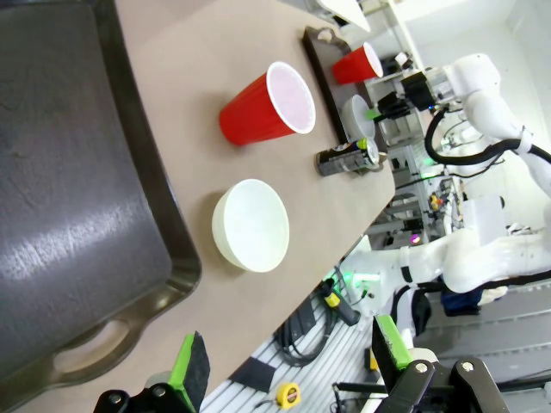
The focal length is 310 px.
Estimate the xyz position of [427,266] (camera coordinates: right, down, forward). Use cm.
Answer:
(42.9, 15.5, 80.2)

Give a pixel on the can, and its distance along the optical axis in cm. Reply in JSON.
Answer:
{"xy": [349, 158], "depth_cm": 54.7}

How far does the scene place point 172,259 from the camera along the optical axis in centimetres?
31.8

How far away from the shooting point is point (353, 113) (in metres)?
0.681

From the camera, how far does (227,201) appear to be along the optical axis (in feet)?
1.090

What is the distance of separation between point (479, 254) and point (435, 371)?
2.496 ft

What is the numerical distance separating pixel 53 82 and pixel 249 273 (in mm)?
330

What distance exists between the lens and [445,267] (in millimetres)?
745

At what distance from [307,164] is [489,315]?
149.89 inches

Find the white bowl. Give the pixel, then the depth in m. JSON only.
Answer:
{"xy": [251, 225], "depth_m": 0.373}

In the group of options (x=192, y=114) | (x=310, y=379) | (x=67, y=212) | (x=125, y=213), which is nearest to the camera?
(x=67, y=212)

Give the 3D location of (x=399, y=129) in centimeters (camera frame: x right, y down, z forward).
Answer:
(112.1, -73.7, 259.8)

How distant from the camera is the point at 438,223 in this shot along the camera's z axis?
2304 millimetres

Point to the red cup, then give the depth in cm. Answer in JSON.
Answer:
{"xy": [263, 107], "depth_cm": 35.1}

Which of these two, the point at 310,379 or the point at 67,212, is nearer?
the point at 67,212

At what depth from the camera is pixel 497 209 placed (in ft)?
7.564

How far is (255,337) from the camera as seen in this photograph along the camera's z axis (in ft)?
1.299

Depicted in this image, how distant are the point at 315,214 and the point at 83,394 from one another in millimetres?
461

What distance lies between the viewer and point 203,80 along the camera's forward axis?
0.402 meters

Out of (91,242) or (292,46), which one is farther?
(292,46)
